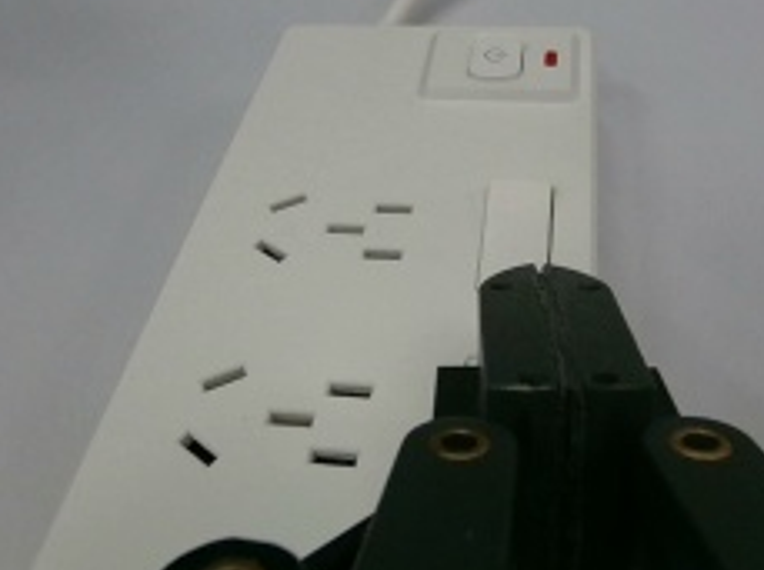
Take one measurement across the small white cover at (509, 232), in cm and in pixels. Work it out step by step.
Actual size ≈ 1.3 cm
Opposite edges: (481, 230), (548, 235)
Size in pixels = √((548 - 481)² + (235 - 230)²) = 67 px
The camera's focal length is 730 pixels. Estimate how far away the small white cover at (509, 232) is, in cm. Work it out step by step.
Depth = focal length · actual size / size in pixels = 730 · 1.3 / 67 = 14.2 cm
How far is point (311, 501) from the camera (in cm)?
11.3
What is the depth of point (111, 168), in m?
0.203
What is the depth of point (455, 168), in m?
0.159
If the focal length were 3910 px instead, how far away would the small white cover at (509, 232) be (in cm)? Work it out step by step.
Depth = focal length · actual size / size in pixels = 3910 · 1.3 / 67 = 75.9 cm
